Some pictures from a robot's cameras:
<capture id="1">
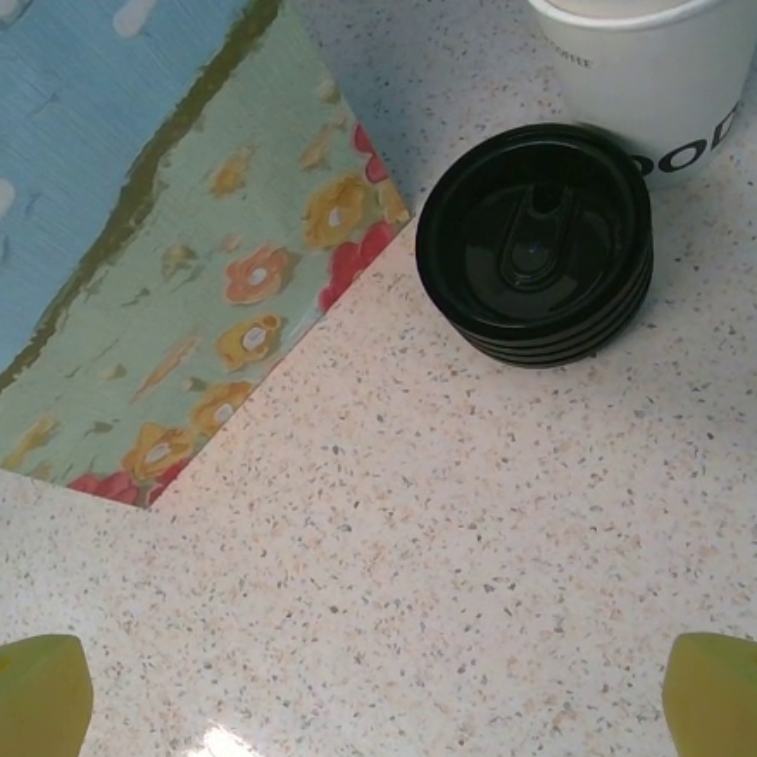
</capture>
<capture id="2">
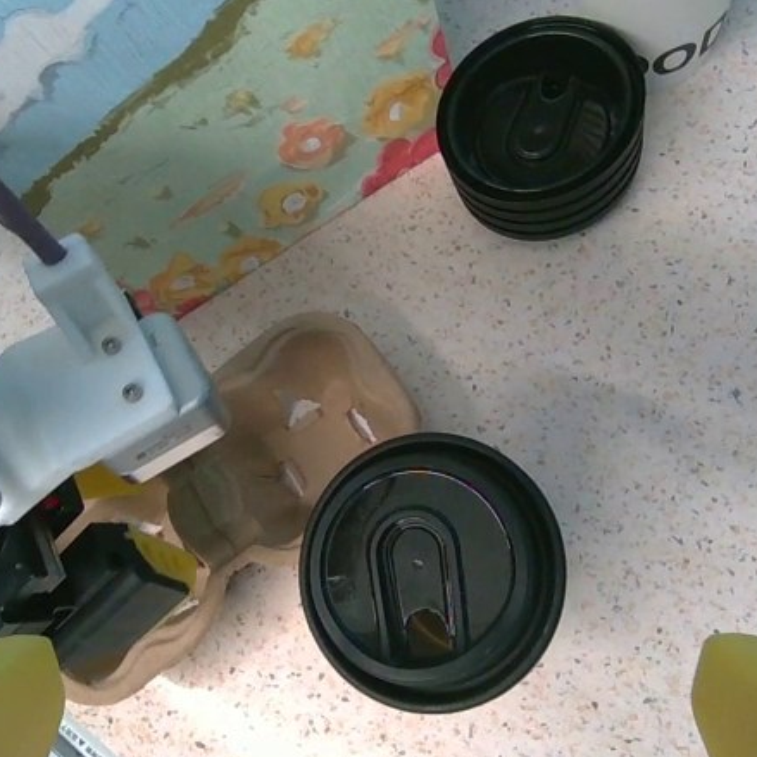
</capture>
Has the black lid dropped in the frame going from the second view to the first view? no
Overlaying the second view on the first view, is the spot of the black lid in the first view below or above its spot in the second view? above
